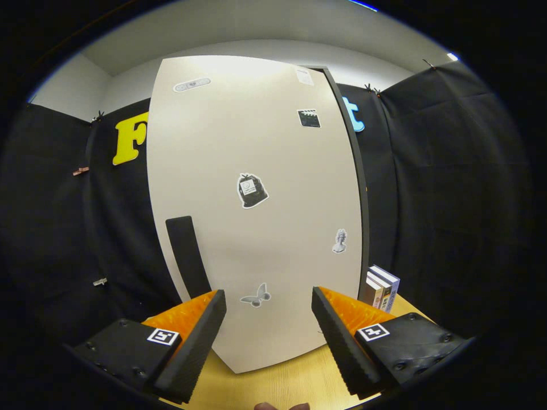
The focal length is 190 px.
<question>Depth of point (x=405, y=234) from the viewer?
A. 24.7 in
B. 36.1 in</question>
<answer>B.</answer>
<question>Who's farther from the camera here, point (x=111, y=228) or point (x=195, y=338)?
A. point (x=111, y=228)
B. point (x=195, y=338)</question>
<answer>A.</answer>
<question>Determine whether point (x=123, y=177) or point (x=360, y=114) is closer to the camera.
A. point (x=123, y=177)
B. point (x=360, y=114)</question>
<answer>A.</answer>
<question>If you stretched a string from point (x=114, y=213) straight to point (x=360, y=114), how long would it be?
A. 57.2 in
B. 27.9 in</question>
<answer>A.</answer>
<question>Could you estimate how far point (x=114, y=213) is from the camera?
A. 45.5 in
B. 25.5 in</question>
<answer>B.</answer>
